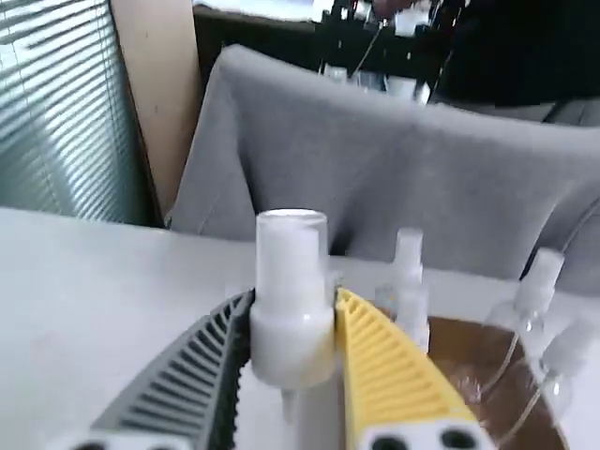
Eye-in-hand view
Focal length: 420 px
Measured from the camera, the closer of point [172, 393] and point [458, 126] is point [172, 393].
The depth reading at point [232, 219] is 51.4 centimeters.
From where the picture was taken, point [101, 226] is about 48.4 centimeters away.
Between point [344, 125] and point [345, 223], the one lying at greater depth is point [345, 223].
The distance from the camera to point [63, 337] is 37.6 centimeters.
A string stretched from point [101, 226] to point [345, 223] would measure 28.7 centimeters.
